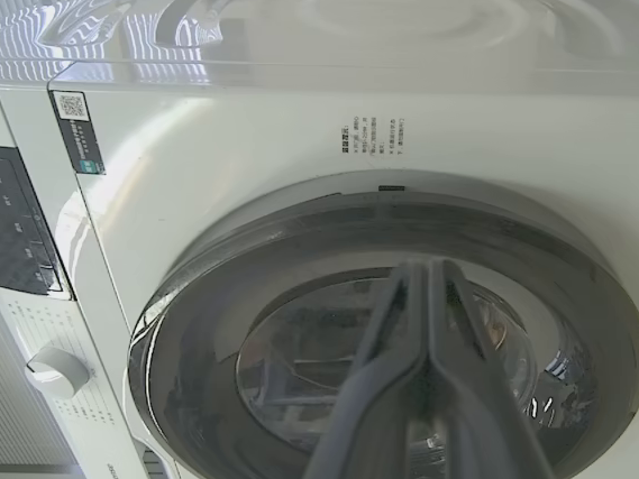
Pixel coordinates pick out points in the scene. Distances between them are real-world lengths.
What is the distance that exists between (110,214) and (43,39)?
0.149m

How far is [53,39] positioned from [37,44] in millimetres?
13

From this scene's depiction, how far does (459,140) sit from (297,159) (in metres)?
0.111

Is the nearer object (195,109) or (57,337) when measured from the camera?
(195,109)

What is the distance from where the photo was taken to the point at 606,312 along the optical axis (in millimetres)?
384

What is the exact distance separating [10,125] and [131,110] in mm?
90

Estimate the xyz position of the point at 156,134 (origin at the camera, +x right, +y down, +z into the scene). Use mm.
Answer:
(-108, -71, 387)

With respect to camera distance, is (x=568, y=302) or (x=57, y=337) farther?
(x=57, y=337)

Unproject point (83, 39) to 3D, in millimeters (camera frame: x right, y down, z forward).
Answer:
(-180, -154, 444)

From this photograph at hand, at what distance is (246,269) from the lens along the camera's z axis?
1.268 feet

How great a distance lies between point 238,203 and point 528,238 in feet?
0.665

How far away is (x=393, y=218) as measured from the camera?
0.347 meters

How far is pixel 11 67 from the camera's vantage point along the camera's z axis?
0.401 metres

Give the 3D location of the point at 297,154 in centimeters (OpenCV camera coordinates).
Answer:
(-1.4, -5.7, 37.7)

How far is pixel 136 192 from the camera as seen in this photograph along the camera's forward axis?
0.417 m

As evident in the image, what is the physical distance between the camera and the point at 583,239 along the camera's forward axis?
372 mm

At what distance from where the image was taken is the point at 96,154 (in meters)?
0.403

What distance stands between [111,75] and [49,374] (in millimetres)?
286

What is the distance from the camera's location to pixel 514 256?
35.7 cm

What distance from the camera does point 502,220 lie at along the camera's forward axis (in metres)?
0.345
